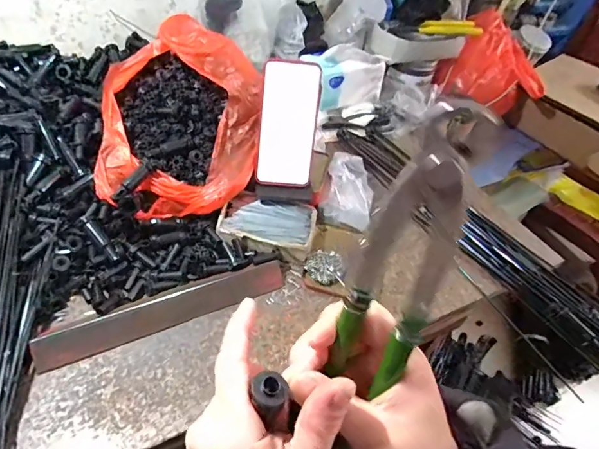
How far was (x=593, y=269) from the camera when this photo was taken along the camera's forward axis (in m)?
1.458

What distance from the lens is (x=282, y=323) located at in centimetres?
49.2

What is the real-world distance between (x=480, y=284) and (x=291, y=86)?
0.382 meters

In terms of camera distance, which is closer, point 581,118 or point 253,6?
point 253,6

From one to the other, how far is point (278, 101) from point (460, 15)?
640 millimetres

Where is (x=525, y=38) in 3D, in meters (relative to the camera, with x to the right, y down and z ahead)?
(0.575, -0.476, 1.086)

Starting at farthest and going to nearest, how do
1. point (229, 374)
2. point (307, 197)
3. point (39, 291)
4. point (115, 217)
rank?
point (307, 197) > point (115, 217) > point (39, 291) > point (229, 374)

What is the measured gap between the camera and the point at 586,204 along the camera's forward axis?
1.518 m

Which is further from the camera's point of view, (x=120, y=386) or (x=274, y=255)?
(x=274, y=255)

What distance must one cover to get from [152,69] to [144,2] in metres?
0.213

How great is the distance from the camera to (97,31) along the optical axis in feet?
2.312

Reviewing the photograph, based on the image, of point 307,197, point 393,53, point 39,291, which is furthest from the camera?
point 393,53

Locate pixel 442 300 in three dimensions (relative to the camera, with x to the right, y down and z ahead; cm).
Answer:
(19.2, 10.3, 56.7)

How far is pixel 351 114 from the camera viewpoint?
81.8 centimetres

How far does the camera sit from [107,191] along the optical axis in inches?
19.35

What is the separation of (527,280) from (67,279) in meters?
0.607

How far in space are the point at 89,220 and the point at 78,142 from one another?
0.128m

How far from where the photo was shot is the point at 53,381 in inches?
15.70

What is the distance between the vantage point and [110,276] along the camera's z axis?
1.550 ft

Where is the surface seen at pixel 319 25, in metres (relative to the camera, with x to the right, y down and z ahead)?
(0.038, -0.403, 0.827)

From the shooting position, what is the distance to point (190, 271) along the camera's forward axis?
50.9 cm

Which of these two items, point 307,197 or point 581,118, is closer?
point 307,197

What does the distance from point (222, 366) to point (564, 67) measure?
126.4 centimetres
